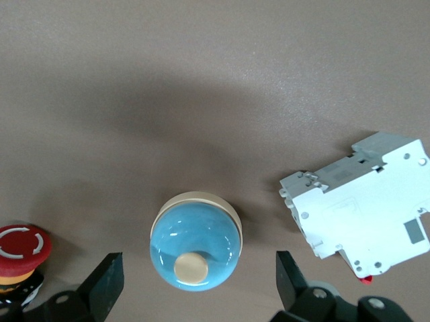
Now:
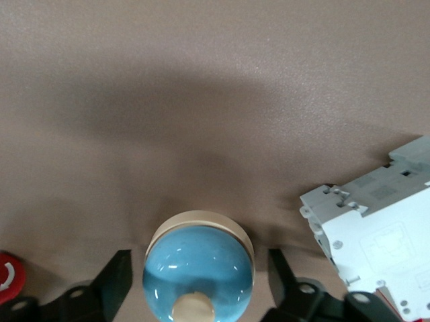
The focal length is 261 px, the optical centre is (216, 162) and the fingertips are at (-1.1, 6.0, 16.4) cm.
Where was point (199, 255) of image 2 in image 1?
[196, 225]
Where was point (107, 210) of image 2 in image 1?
[121, 190]
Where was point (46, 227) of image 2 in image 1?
[69, 204]
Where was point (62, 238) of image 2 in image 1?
[82, 214]
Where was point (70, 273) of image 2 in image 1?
[88, 244]
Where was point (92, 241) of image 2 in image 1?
[107, 217]
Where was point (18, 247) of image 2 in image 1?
[44, 221]
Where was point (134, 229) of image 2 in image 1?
[142, 206]
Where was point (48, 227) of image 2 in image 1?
[70, 205]
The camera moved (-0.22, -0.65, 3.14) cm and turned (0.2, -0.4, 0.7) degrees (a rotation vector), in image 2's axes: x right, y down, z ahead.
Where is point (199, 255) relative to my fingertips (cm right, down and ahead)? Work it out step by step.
Match in image 1: (196, 225)
Lens distortion: small
Without the rotation = (196, 225) rotated by (-0.2, 0.4, -0.7) degrees = (199, 226)
Shift in y = 226 - 255 = -29 px
Pixels from centre = 226 - 162 = 64 px
Depth = (focal length × move down - pixels from centre × move ahead) / shift = (261 × (-0.65) - 64 × 3.14) / (-29) = (-169.65 - 200.96) / (-29) = -370.61 / (-29) = 12.8 cm
Right of the camera = (x - centre x) × depth / focal length = (199 - 216) × 12.8 / 261 = -0.8 cm
Down from the camera = (y - centre y) × depth / focal length = (255 - 162) × 12.8 / 261 = 4.6 cm
Offset = (right, down, depth) - fingertips = (-0.8, 4.6, 12.8) - (-1.1, 6.0, 16.4) = (0.3, -1.4, -3.6) cm
Would the fingertips close on that exact spot? maybe
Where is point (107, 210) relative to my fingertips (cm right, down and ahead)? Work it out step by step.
Match in image 1: (121, 190)
Lens distortion: small
Without the rotation = (121, 190) rotated by (-0.2, 0.4, -0.7) degrees = (123, 192)
Shift in y = 192 - 210 = -18 px
Pixels from centre = 192 - 162 = 30 px
Depth = (focal length × move down - pixels from centre × move ahead) / shift = (261 × (-0.65) - 30 × 3.14) / (-18) = (-169.65 - 94.2) / (-18) = -263.85 / (-18) = 14.7 cm
Right of the camera = (x - centre x) × depth / focal length = (107 - 216) × 14.7 / 261 = -6.1 cm
Down from the camera = (y - centre y) × depth / focal length = (210 - 162) × 14.7 / 261 = 2.7 cm
Offset = (right, down, depth) - fingertips = (-6.1, 2.7, 14.7) - (-1.1, 6.0, 16.4) = (-5.0, -3.3, -1.7) cm
Would the fingertips close on that exact spot? no
